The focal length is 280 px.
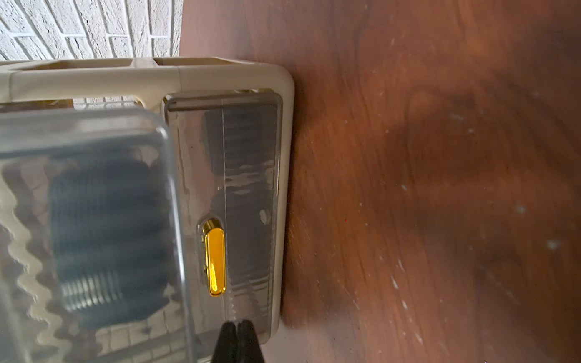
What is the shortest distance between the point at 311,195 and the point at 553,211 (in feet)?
0.33

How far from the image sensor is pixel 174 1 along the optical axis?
0.50 m

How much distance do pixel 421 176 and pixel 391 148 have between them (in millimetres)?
15

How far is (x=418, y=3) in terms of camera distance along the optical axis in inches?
3.59

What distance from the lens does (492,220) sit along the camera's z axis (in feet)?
0.27

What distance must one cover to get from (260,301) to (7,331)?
131mm

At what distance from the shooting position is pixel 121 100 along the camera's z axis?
104mm

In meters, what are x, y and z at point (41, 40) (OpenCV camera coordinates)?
(-0.510, -0.272, 0.496)

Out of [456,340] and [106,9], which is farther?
[106,9]

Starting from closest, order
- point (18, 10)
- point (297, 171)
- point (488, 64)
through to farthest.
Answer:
1. point (488, 64)
2. point (297, 171)
3. point (18, 10)

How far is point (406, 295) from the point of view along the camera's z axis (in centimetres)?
11.3

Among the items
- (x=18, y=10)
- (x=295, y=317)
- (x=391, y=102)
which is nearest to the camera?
(x=391, y=102)

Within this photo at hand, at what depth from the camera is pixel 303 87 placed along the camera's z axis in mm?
154

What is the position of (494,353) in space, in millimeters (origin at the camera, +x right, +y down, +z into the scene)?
(54, 44, 88)

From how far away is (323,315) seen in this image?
0.559 feet

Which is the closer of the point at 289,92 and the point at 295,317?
the point at 289,92

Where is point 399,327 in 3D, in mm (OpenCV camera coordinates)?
(41, 53, 118)

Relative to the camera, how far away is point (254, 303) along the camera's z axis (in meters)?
0.18

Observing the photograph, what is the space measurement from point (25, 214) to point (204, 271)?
0.09 metres

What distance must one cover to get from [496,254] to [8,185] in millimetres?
151

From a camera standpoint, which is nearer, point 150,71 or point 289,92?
point 150,71

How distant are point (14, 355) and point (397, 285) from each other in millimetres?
158

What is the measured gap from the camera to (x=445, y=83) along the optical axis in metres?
0.09
